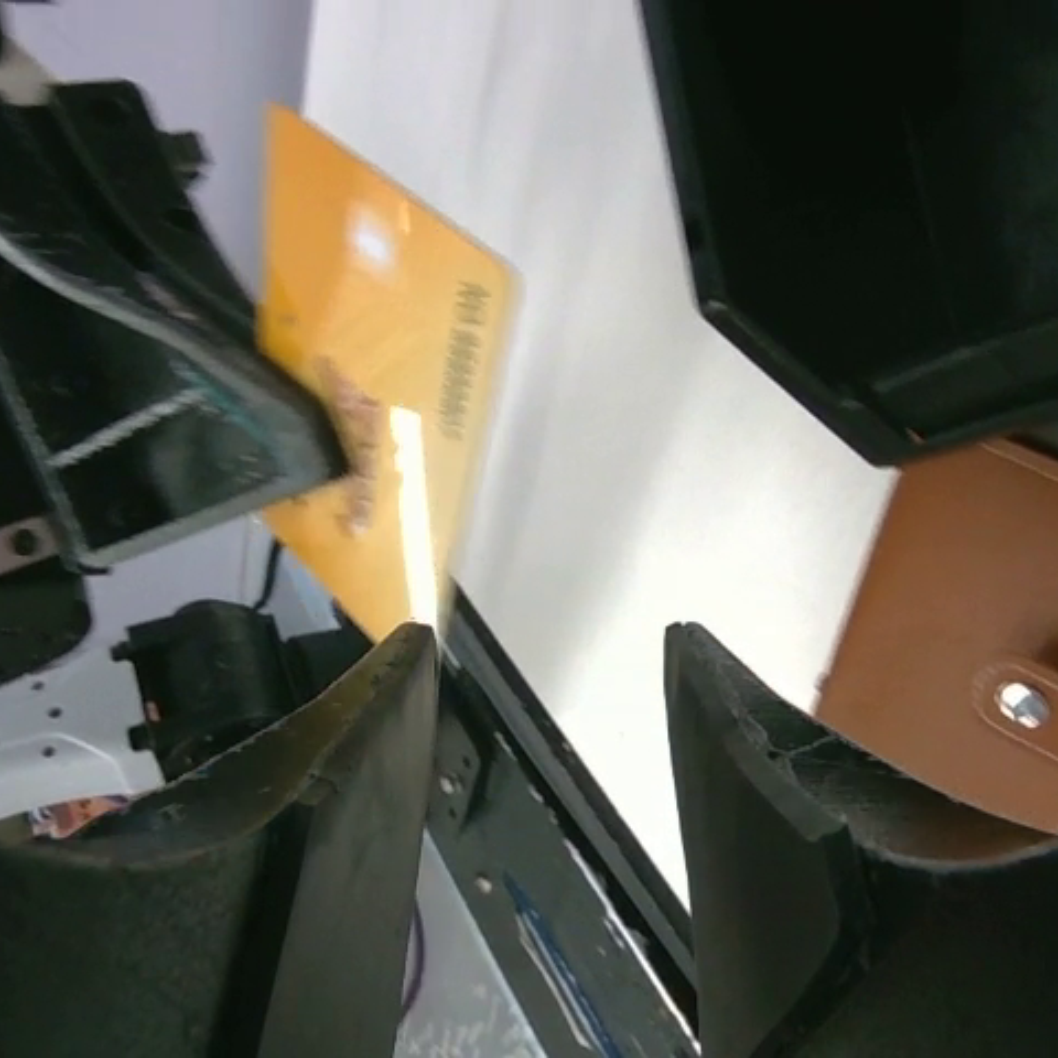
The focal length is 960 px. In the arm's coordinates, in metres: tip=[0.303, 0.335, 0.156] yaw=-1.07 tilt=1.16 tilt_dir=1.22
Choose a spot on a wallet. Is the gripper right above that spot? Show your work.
Wallet: pixel (1039, 567)
Going straight down, the gripper lands at: (1027, 562)
Gap right in the image ≈ 0.003 m
Gap up in the image ≈ -0.001 m
Image right, in the arm's axes = (cos(yaw), sin(yaw)) = (cos(-1.07), sin(-1.07)) = (0.480, -0.877)
Image up, in the arm's axes = (-sin(yaw), cos(yaw)) = (0.877, 0.480)
Move = gap right * image right + gap up * image up = 0.003 * (0.480, -0.877) + (-0.001) * (0.877, 0.480) = (0.001, -0.003) m
New position = tip + move = (0.303, 0.335) + (0.001, -0.003) = (0.304, 0.332) m
Length of the move = sqrt(0.001^2 + (-0.003)^2) = 0.003 m
Lined up (within 0.02 m)? 0.003 < 0.02, so yes
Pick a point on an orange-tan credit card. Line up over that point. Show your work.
Orange-tan credit card: pixel (384, 318)
Going straight down, the gripper lands at: (1027, 562)
Gap right in the image ≈ -0.011 m
Gap up in the image ≈ 0.049 m
Image right, in the arm's axes = (cos(yaw), sin(yaw)) = (cos(-1.07), sin(-1.07)) = (0.480, -0.877)
Image up, in the arm's axes = (-sin(yaw), cos(yaw)) = (0.877, 0.480)
Move = gap right * image right + gap up * image up = -0.011 * (0.480, -0.877) + 0.049 * (0.877, 0.480) = (0.038, 0.033) m
New position = tip + move = (0.303, 0.335) + (0.038, 0.033) = (0.341, 0.368) m
Length of the move = sqrt(0.038^2 + 0.033^2) = 0.050 m
Lined up before moving (within 0.02 m)? 0.050 >= 0.02, so no
